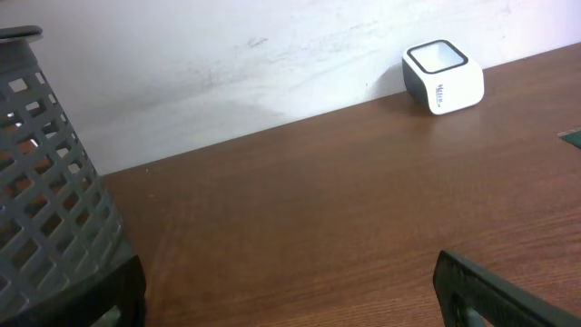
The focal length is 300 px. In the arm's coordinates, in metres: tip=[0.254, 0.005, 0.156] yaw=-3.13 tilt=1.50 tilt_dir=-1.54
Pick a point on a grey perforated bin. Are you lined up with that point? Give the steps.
Grey perforated bin: at (61, 222)
Where the gripper would land if lowered vertically: below the image
Gap right in the image ≈ -0.257 m
Gap up in the image ≈ 0.159 m
Image right, in the arm's axes = (cos(yaw), sin(yaw)) = (cos(-3.13), sin(-3.13)) = (-1.000, -0.012)
Image up, in the arm's axes = (-sin(yaw), cos(yaw)) = (0.012, -1.000)
Move = gap right * image right + gap up * image up = -0.257 * (-1.000, -0.012) + 0.159 * (0.012, -1.000) = (0.259, -0.156) m
New position = tip + move = (0.254, 0.005) + (0.259, -0.156) = (0.513, -0.151) m
Length of the move = sqrt(0.259^2 + (-0.156)^2) = 0.302 m
Lined up (within 0.02 m)? 0.302 >= 0.02, so no
